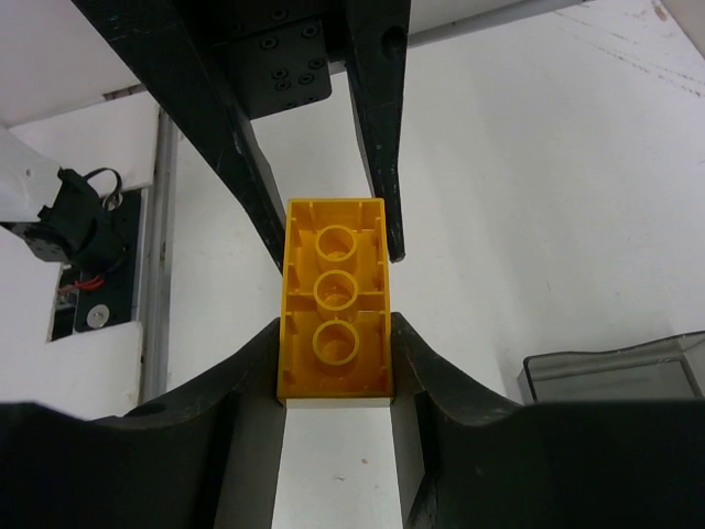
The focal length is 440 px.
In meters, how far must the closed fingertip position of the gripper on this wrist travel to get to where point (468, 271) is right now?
0.344

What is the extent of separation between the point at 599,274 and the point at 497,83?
29.0 cm

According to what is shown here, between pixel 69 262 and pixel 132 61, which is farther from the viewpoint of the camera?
pixel 69 262

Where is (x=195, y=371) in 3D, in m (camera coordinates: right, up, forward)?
(-0.176, -0.115, 0.478)

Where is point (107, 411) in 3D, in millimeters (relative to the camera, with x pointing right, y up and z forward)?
(-273, -159, 476)

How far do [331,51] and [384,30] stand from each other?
3.9cm

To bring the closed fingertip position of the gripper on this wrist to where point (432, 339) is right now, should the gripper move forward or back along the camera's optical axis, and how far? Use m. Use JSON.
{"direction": "forward", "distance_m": 0.295}

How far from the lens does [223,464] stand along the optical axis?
6.9cm

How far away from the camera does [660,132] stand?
0.496 m

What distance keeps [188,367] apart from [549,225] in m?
0.427

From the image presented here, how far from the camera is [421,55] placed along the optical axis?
620 mm

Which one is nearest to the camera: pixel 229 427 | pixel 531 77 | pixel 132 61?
pixel 229 427

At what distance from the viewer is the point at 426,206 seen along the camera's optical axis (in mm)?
512

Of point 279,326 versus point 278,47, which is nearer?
point 279,326

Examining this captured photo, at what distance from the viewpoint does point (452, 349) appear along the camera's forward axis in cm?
43.6

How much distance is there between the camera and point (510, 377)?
0.415m

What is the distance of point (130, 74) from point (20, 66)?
0.149m

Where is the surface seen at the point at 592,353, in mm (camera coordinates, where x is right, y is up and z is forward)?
(203, -73, 369)

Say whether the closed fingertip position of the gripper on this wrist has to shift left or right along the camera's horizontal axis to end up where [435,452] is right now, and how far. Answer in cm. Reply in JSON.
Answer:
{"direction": "right", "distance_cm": 1.7}

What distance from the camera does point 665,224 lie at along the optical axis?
450 mm

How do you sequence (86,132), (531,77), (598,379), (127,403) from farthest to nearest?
1. (86,132)
2. (531,77)
3. (127,403)
4. (598,379)

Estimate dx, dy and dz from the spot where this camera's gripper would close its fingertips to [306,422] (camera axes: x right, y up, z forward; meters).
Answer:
(-0.043, -0.135, 0.283)

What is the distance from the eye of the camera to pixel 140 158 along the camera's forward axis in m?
0.633

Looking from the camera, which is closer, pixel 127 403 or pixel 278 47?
pixel 278 47

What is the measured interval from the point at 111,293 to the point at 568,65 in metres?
0.652

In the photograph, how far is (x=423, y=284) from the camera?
471mm
